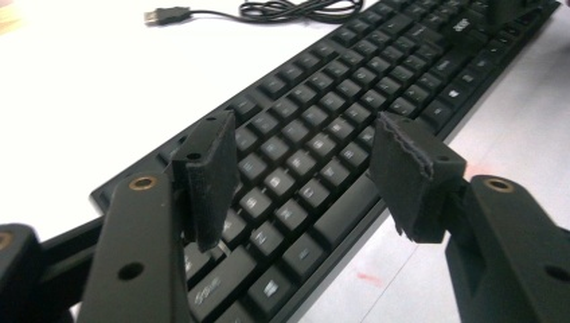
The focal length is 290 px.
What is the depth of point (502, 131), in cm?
22.1
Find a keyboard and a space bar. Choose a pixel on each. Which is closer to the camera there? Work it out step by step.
Keyboard: pixel (389, 63), depth ≈ 22.9 cm
Space bar: pixel (351, 206), depth ≈ 16.7 cm
Compare the depths: 16.7 < 22.9
Closer to the camera: space bar
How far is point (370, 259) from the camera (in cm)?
16.9
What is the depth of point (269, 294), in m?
0.141
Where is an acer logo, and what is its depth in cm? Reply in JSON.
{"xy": [461, 24], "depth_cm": 26.5}
